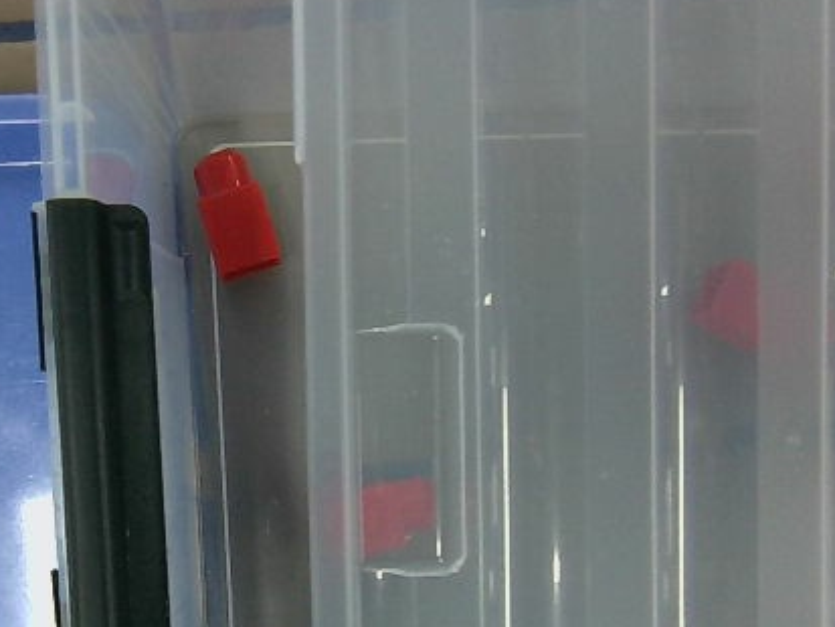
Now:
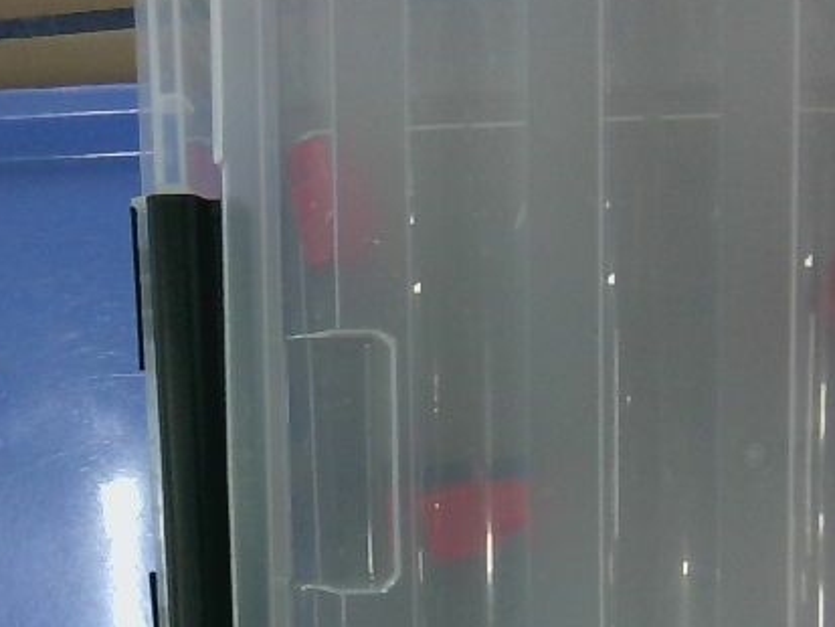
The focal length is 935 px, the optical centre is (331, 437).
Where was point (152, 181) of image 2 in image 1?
[52, 186]
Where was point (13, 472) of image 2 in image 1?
out of view
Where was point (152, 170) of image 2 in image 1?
[52, 176]
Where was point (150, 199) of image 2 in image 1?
[49, 203]
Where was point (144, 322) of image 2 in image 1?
[45, 324]
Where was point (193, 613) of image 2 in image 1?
[94, 608]
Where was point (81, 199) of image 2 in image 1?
out of view
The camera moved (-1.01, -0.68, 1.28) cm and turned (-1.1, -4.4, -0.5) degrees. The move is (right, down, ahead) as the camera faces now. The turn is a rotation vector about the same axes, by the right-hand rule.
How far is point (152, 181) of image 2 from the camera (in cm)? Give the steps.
Same point in image 1: (52, 186)
Lens distortion: small
With the camera's turn undone = (52, 186) rotated by (1.1, 4.4, 0.5) degrees = (130, 170)
Parallax in x = 130 − 152 = -22 px
Pixels from centre = 130 − 331 = -201 px
Depth = (focal length × move right − pixels from centre × move ahead) ÷ parallax = (935 × (-1.01) − (-201) × 1.28) ÷ (-22) = (-944.35 − (-257.28)) ÷ (-22) = -687.07 ÷ (-22) = 31.2 cm
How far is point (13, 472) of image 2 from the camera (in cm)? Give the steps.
Same point in image 1: out of view, so can't triangulate
Estimated depth ≈ 47.5 cm
